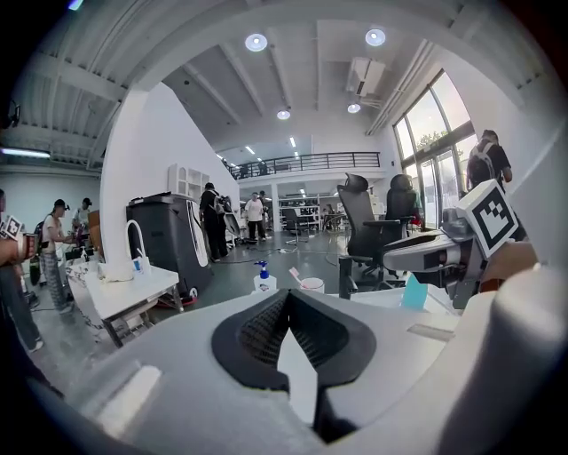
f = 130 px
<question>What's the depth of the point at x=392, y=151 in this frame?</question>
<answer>About 4284 millimetres.</answer>
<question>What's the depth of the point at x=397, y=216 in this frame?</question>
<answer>About 1110 millimetres.</answer>
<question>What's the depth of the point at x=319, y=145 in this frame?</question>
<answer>About 5880 millimetres.</answer>
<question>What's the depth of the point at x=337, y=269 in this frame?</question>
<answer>About 1747 millimetres.</answer>
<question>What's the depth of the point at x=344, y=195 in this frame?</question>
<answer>About 1107 millimetres.</answer>
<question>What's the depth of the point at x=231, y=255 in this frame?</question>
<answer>About 2711 millimetres.</answer>
